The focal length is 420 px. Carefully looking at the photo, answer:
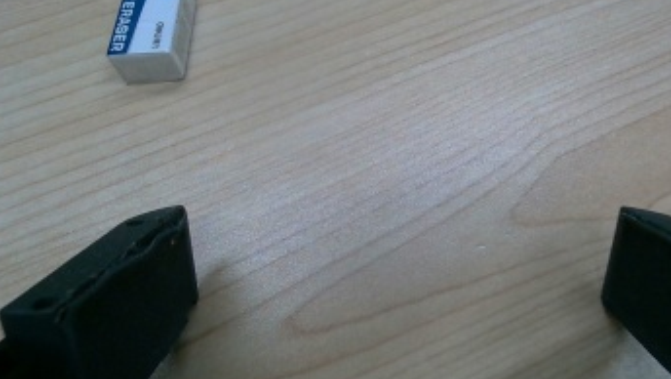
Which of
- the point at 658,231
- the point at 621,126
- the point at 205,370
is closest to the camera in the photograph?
the point at 658,231

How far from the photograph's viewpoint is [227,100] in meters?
0.124

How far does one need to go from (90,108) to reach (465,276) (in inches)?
4.44

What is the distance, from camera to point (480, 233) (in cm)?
10.2

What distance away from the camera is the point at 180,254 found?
0.266 ft

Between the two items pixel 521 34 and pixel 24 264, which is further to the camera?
pixel 521 34

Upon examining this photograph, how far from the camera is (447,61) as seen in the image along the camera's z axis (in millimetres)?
128

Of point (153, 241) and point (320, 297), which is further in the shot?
point (320, 297)

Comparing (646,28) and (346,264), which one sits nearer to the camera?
(346,264)

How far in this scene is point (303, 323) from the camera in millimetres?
94

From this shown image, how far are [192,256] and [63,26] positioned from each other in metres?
0.104

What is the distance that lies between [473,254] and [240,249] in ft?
0.183

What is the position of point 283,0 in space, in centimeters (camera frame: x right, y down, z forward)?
(-1.7, -6.3, 14.2)

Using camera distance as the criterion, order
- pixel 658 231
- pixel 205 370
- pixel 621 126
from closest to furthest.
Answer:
1. pixel 658 231
2. pixel 205 370
3. pixel 621 126

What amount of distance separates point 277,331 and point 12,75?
11.3 centimetres

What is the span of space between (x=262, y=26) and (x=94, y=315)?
0.104 meters

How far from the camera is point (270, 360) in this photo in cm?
9.1

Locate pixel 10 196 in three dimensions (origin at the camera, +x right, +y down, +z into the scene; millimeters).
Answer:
(-84, 2, 112)

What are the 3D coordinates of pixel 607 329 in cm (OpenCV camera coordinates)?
(6.1, 3.1, 9.0)

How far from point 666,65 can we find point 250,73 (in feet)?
0.413

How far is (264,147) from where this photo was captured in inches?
4.56

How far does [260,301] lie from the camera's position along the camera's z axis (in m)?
0.097

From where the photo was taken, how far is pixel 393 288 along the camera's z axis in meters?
0.097
